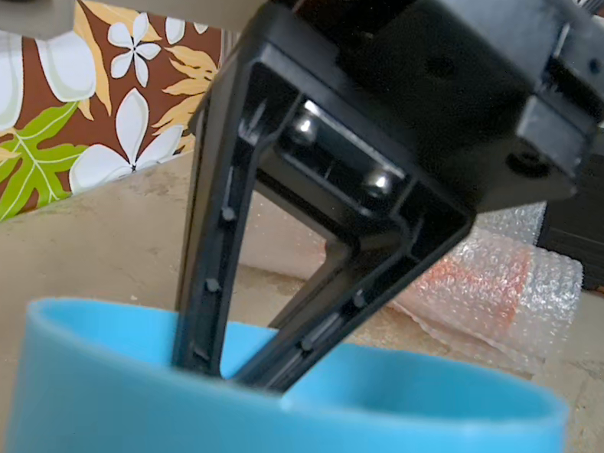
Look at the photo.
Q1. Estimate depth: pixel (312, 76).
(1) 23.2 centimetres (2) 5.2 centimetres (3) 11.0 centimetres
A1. (3) 11.0 centimetres

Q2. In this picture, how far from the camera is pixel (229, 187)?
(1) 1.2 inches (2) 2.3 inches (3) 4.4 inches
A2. (3) 4.4 inches

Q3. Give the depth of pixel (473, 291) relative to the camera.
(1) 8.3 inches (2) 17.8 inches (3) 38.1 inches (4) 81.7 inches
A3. (2) 17.8 inches

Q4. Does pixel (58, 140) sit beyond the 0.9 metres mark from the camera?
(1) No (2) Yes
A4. (1) No

